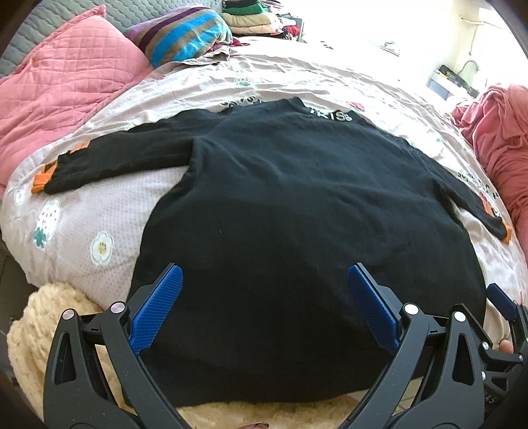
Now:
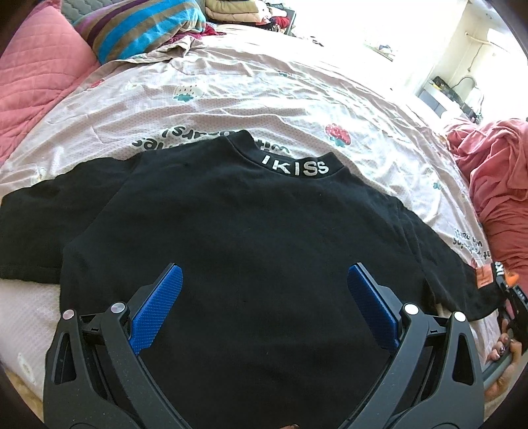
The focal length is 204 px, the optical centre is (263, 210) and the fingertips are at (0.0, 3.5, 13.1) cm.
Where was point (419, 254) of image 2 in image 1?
[426, 168]
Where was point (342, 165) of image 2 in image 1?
[360, 117]
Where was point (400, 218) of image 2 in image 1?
[407, 148]
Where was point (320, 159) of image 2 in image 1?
[345, 113]
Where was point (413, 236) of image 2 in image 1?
[419, 158]
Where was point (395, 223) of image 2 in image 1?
[403, 148]
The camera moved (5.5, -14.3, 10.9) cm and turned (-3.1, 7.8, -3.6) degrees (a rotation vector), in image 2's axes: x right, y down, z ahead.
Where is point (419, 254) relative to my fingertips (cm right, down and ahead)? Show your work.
Match in image 1: (426, 168)
Lens distortion: too large to triangulate
Depth by eye ≈ 22.0 cm
Right of the camera ≈ 22.0 cm
Down from the camera ≈ 6.2 cm
From the fingertips = (right, down, depth) - fingertips = (22.0, 6.2, 22.0) - (0.0, 3.5, 13.1) = (22.0, 2.7, 8.9) cm
Between the fingers? no
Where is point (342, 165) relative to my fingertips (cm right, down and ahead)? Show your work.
Match in image 1: (360, 117)
Lens distortion: too large to triangulate
Depth by eye ≈ 27.2 cm
Right of the camera ≈ 11.3 cm
Down from the camera ≈ -6.5 cm
From the fingertips = (right, down, depth) - fingertips = (11.3, -6.5, 27.2) - (0.0, 3.5, 13.1) = (11.3, -10.0, 14.1) cm
Between the fingers? no
